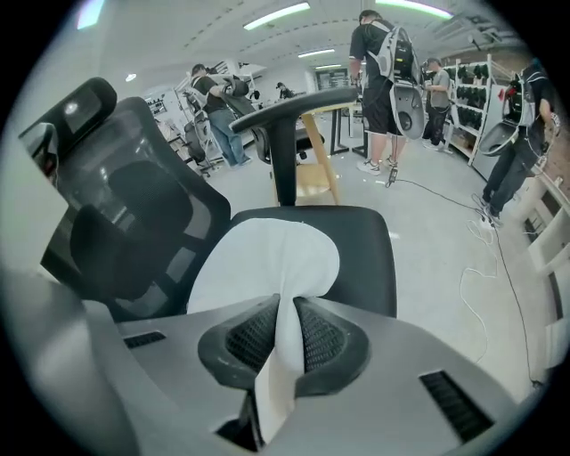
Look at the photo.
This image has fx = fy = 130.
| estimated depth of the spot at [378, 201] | 0.986 m. |
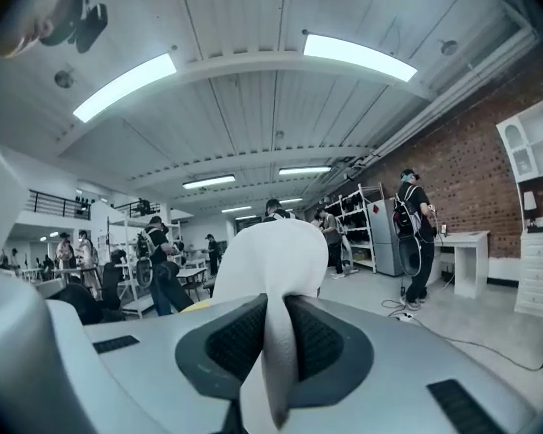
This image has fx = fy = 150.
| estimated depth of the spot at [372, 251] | 2.826 m. |
